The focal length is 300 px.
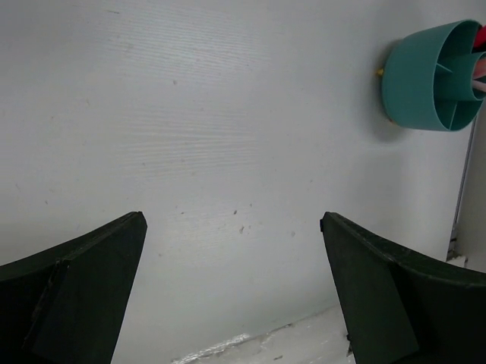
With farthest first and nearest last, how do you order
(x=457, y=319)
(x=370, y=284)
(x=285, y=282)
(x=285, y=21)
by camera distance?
(x=285, y=282)
(x=285, y=21)
(x=370, y=284)
(x=457, y=319)

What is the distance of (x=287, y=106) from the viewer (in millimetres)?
391

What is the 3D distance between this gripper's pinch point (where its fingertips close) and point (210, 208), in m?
0.223

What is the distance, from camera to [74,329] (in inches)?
3.48

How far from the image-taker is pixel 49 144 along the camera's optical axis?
273mm

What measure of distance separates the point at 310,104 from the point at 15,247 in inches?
14.79

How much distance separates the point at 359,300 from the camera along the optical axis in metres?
0.105

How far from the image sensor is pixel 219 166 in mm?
362

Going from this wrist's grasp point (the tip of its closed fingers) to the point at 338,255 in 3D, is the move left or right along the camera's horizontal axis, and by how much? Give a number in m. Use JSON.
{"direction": "right", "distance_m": 0.046}

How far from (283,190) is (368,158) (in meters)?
0.175

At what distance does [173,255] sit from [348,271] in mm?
278

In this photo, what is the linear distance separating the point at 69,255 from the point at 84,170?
23.1cm

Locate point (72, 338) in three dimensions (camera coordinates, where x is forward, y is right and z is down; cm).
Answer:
(8.8, -5.1, 4.5)

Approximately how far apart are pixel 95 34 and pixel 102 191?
150mm

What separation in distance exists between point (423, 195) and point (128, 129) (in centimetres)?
56.6

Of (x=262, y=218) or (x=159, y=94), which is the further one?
(x=262, y=218)

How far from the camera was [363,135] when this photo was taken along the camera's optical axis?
0.473 metres

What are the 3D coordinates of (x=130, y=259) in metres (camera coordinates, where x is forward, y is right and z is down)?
(0.132, -0.051, 0.032)

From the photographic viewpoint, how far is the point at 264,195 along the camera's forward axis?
0.404 meters

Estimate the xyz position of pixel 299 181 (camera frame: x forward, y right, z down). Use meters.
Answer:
(0.428, 0.078, -0.008)

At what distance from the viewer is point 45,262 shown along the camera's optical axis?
8.3cm

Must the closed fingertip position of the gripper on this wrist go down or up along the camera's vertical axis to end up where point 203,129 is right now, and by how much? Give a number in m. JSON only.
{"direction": "up", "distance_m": 0.081}

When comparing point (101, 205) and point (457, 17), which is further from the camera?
point (457, 17)

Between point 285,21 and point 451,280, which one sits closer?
point 451,280

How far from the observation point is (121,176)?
31.0cm

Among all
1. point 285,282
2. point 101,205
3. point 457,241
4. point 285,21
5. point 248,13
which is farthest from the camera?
point 457,241

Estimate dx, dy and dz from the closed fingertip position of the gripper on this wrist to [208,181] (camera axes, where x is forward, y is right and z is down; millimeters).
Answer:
(209, -39, -23)
